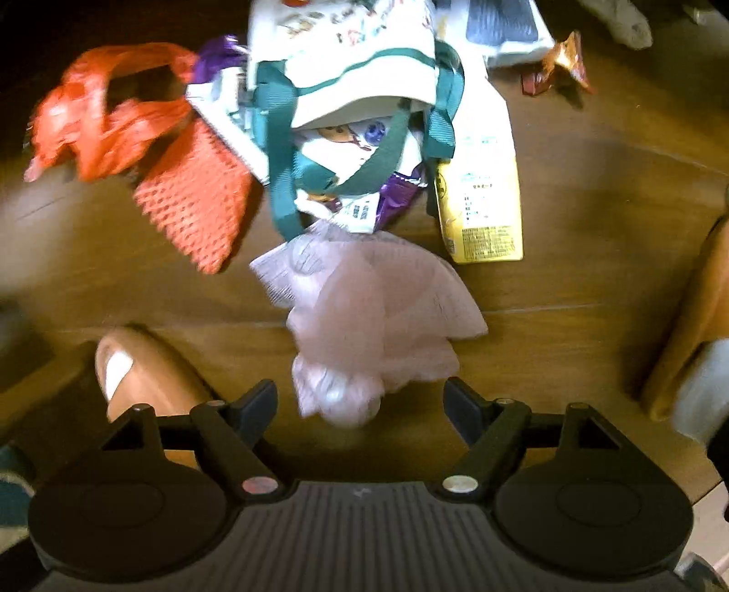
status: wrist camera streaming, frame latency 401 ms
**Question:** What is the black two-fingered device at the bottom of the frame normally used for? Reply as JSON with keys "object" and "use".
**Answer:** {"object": "gripper", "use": "grasping and picking up objects"}

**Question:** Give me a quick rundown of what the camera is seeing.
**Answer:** The view looks down at a brown wooden floor with litter scattered on it, including a sheer pale mesh item in the middle, an orange-red net, a thin red plastic piece and some crumpled packaging. A white item with green straps lies near the top, and the black gripper takes up the bottom edge. Tan shoe-like objects are partly visible at the left and right.

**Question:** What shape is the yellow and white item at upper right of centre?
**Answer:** Long and roughly rectangular

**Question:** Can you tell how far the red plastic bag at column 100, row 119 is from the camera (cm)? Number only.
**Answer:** 13.3

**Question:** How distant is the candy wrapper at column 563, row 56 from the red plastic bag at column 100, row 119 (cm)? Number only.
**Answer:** 29.0

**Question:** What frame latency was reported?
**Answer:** 401 ms

